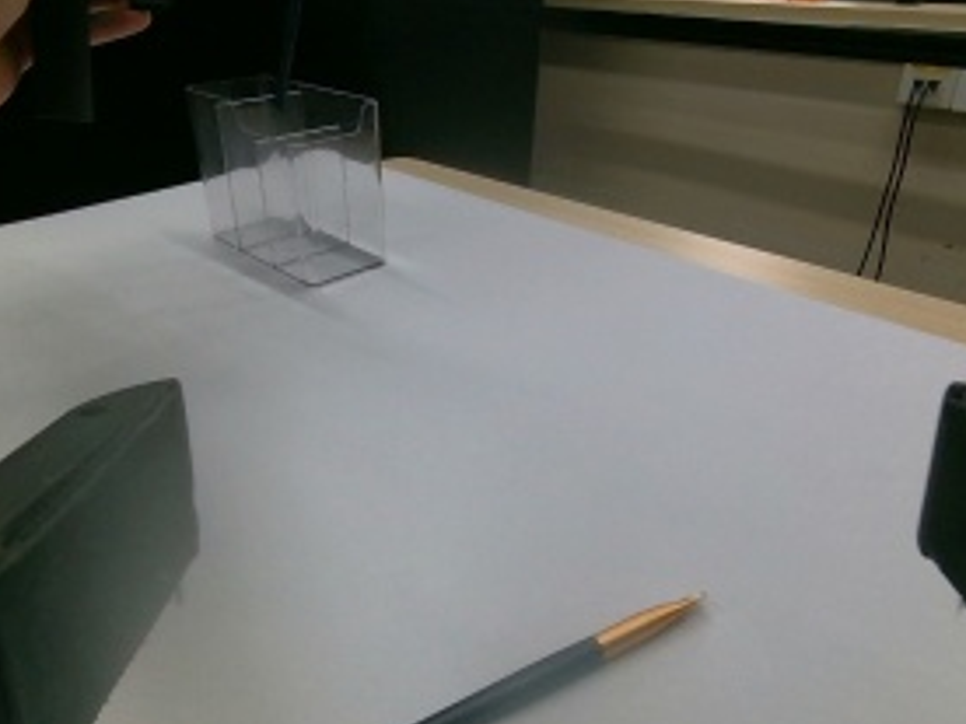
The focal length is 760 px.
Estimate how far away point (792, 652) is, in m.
0.223
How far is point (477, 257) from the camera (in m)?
0.496
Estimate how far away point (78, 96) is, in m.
0.347
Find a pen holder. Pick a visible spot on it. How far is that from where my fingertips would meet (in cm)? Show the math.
Where the fingertips would meet: at (544, 414), depth ≈ 11.2 cm
Pen holder: at (288, 148), depth ≈ 41.9 cm
Forward = object depth − fingertip depth = 41.9 − 11.2 = 30.7 cm
Right of the fingertips ≈ -11.6 cm
Down from the fingertips ≈ -12.4 cm
Distance = √(forward² + right² + down²) = √(30.7² + (-11.6)² + (-12.4)²) = 35.1 cm
